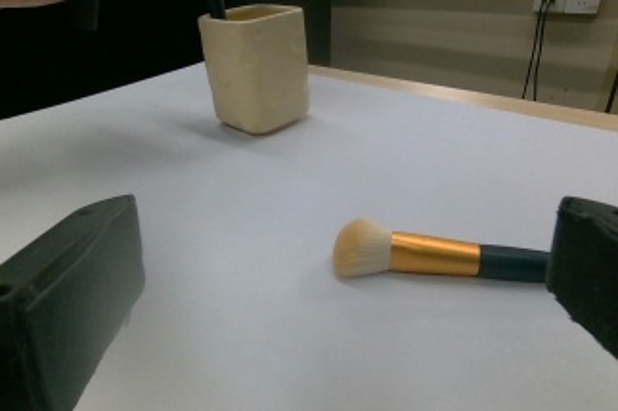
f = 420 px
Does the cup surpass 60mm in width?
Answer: yes
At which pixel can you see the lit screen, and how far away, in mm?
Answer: can't see any lit screen
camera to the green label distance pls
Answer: no green label in this image
